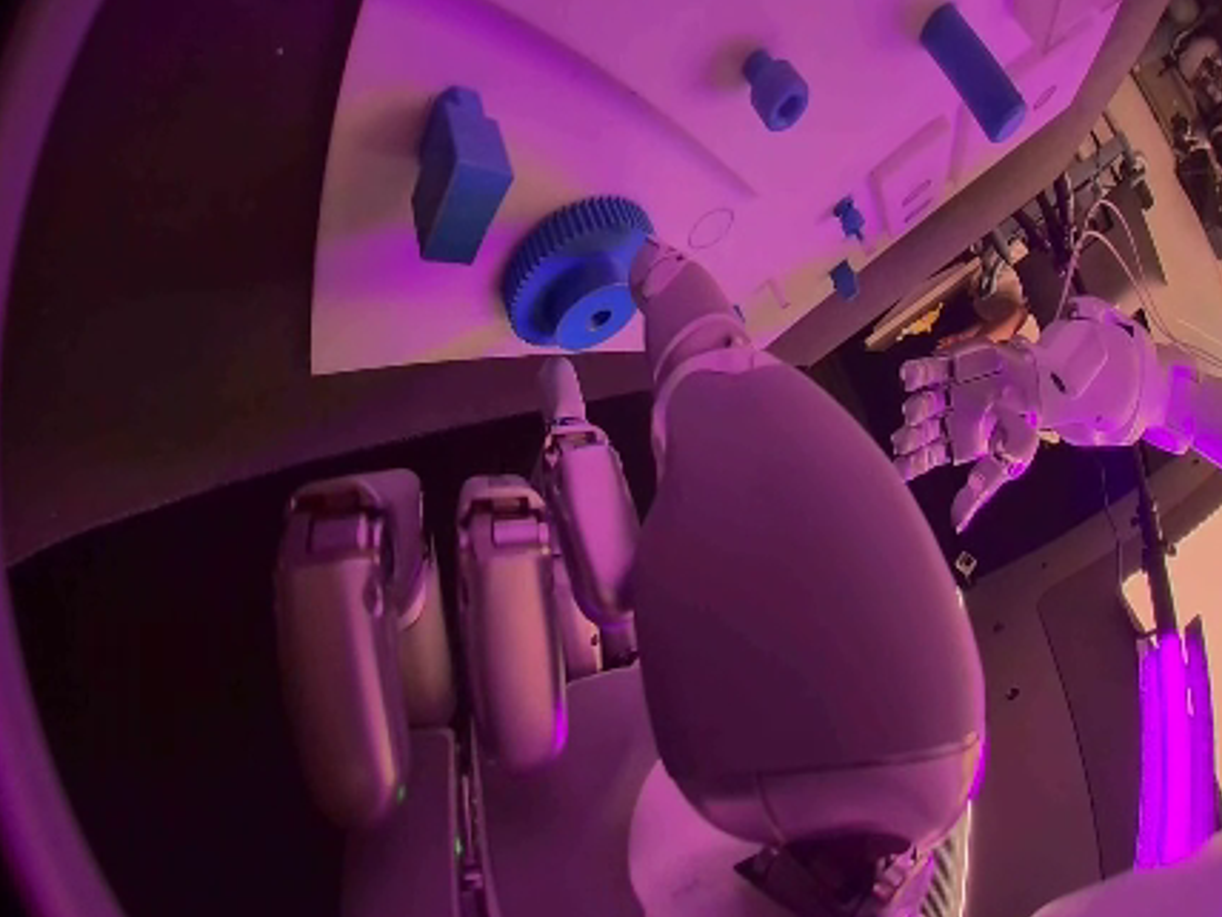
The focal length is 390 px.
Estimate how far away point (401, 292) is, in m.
0.100
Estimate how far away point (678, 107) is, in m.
0.084
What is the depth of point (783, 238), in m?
0.204
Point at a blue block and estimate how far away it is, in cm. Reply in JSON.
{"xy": [463, 181], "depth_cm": 5.6}
